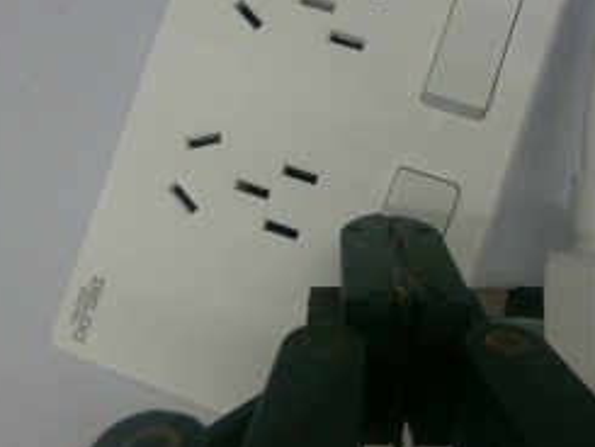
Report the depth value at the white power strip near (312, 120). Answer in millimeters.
116 millimeters
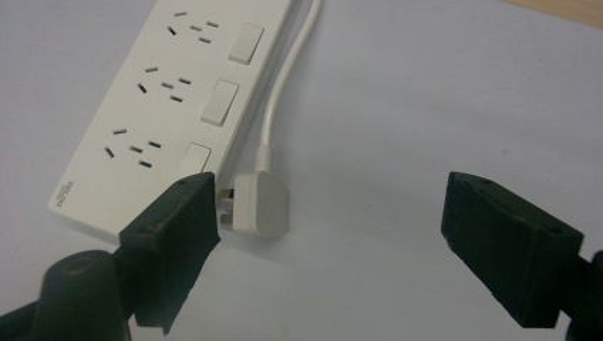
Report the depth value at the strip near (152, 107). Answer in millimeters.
188 millimeters
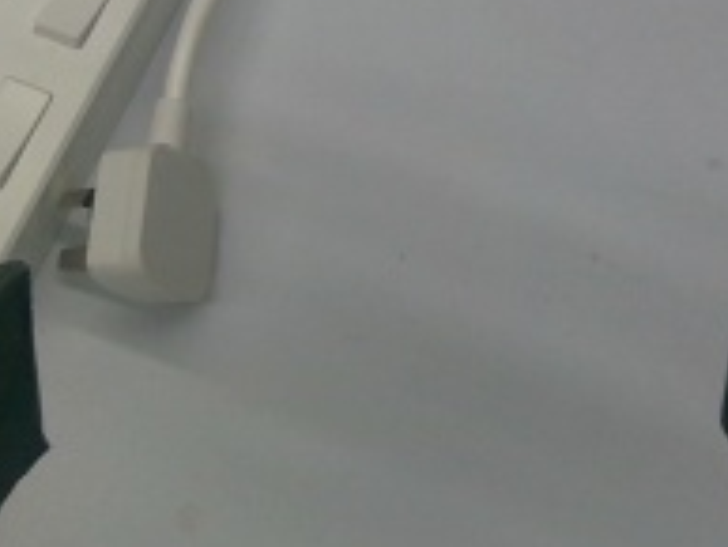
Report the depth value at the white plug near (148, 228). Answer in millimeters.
193 millimeters
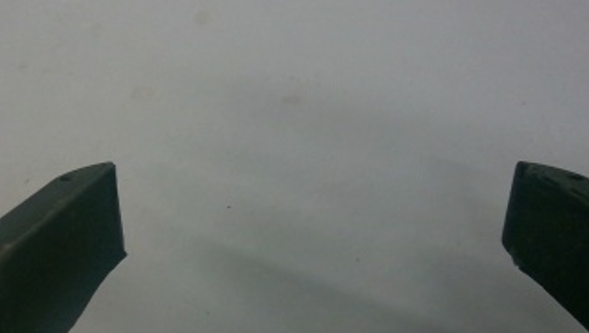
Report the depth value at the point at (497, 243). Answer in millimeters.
119 millimeters
